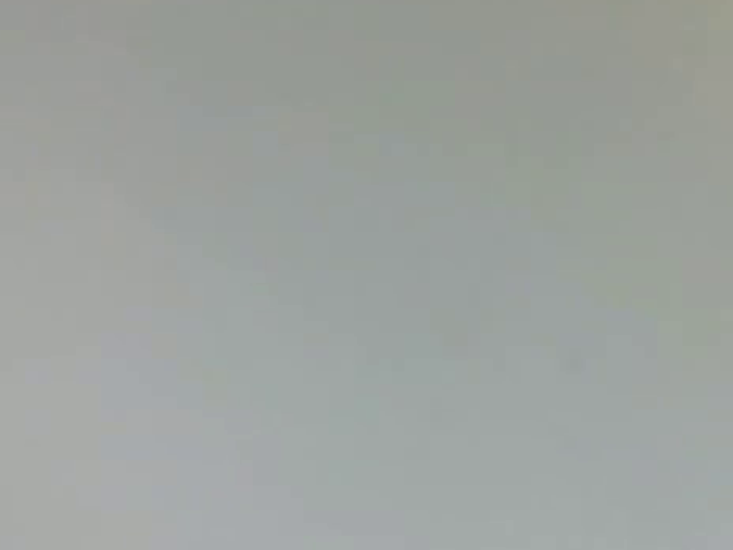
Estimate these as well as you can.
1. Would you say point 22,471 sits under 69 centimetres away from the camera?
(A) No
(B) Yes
B
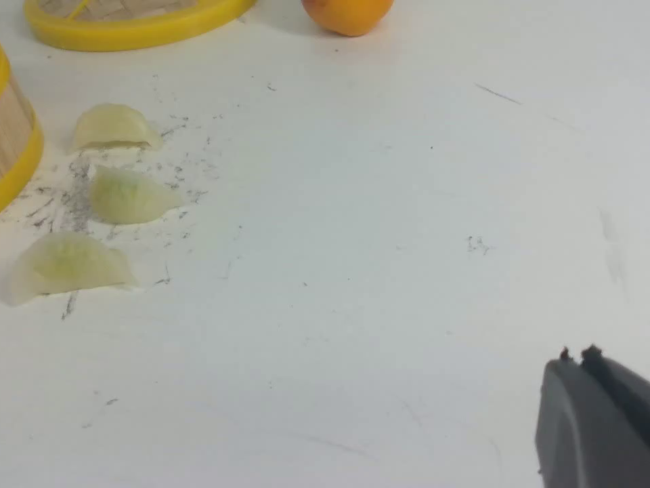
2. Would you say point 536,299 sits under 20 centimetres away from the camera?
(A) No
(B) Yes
A
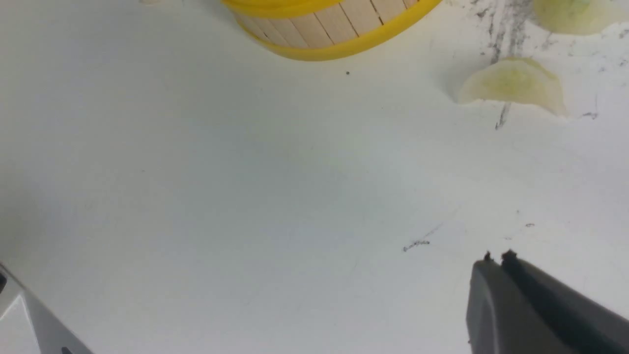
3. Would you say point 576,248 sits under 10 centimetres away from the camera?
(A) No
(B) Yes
A
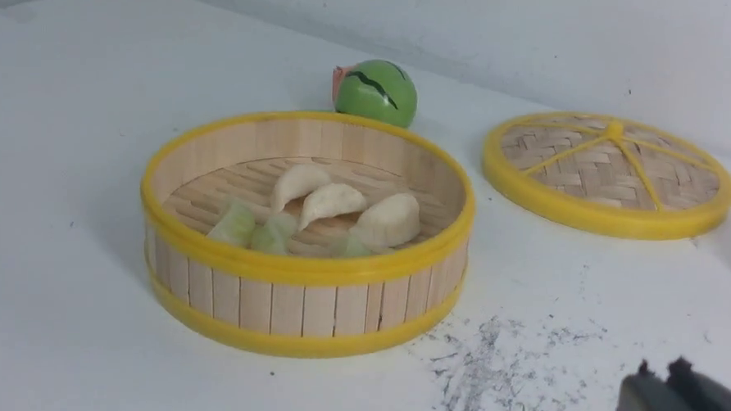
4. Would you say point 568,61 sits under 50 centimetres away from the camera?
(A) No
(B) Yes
A
